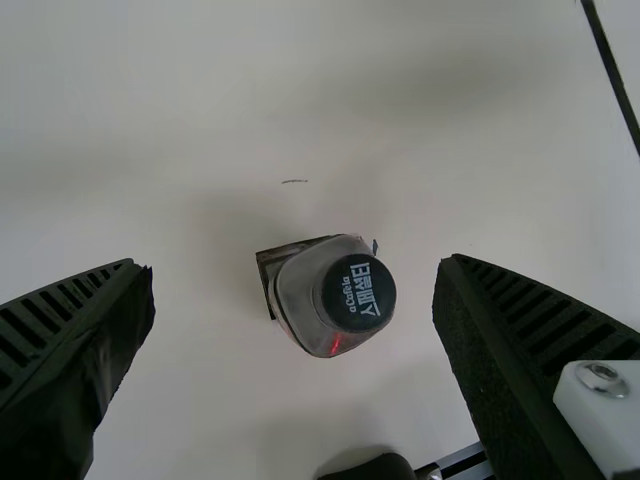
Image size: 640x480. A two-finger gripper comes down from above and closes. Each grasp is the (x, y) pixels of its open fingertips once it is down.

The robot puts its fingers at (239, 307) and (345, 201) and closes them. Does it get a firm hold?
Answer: No

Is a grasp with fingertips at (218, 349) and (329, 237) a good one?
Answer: No

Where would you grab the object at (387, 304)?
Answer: [[269, 290], [403, 292]]

